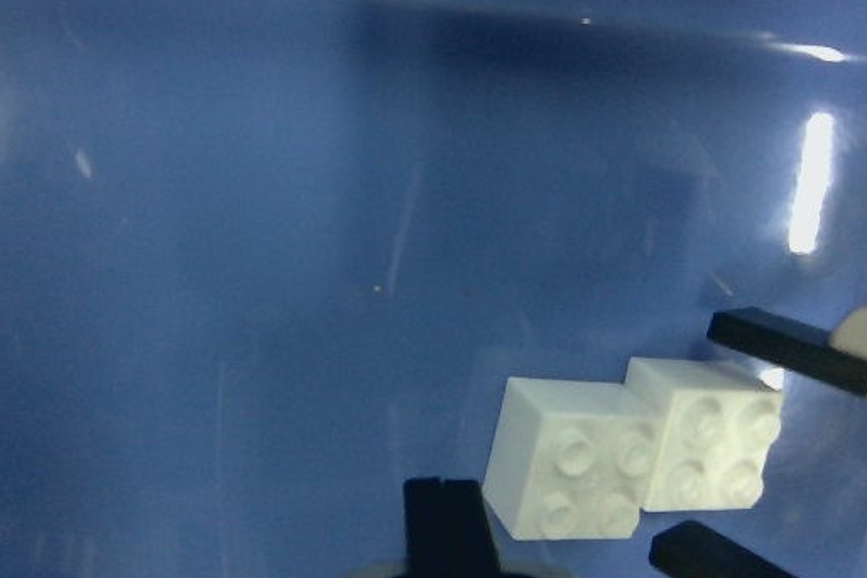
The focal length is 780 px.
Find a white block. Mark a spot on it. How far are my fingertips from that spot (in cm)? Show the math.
Where the fingertips would meet: pixel (440, 529), depth ≈ 16.0 cm
White block: pixel (722, 418), depth ≈ 18.6 cm
Ahead = object depth − fingertip depth = 18.6 − 16.0 = 2.6 cm
Right of the fingertips ≈ 6.9 cm
Down from the fingertips ≈ -1.7 cm
Total distance = √(ahead² + right² + down²) = √(2.6² + 6.9² + (-1.7)²) = 7.6 cm
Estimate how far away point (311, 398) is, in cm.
17.7
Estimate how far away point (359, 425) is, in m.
0.183
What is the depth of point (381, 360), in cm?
17.9
